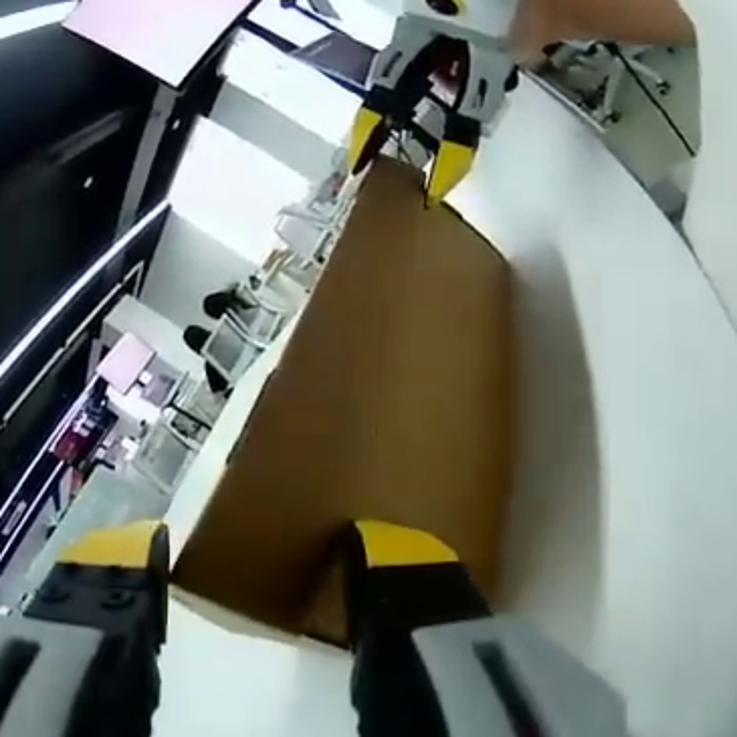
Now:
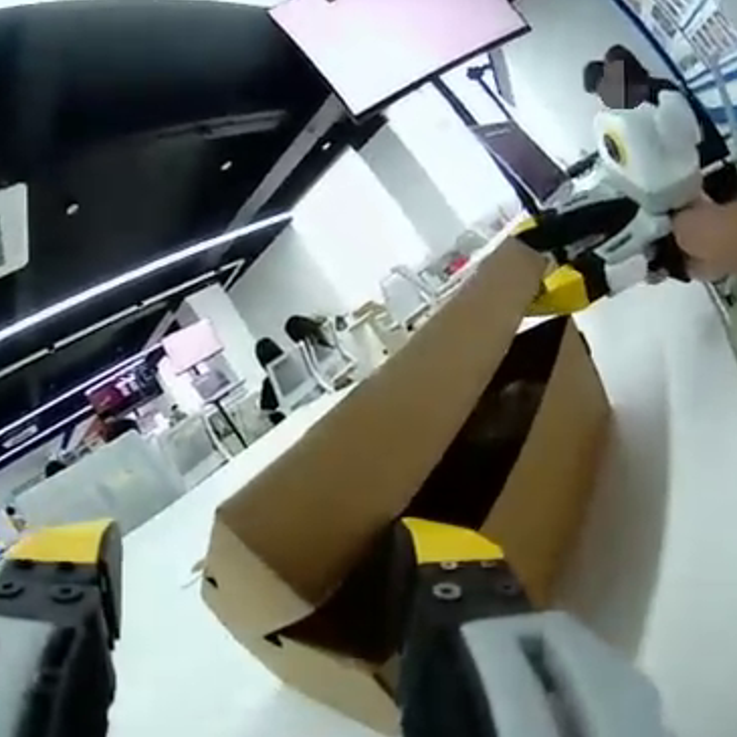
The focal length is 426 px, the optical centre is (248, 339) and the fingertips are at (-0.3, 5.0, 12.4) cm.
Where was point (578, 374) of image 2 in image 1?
[466, 249]
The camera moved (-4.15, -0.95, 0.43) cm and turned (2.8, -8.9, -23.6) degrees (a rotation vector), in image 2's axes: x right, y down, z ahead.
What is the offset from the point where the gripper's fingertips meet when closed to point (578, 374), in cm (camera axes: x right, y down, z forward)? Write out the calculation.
Same point in image 1: (466, 249)
Lens distortion: too large to triangulate
Depth ≈ 23.3 cm
Right of the camera ≈ 23.2 cm
Down from the camera ≈ 2.5 cm
Offset = (right, down, depth) − fingertips = (23.2, 2.5, 23.3) − (-0.3, 5.0, 12.4) = (23.5, -2.5, 10.9) cm
If I closed now, would that point be between the fingertips? no
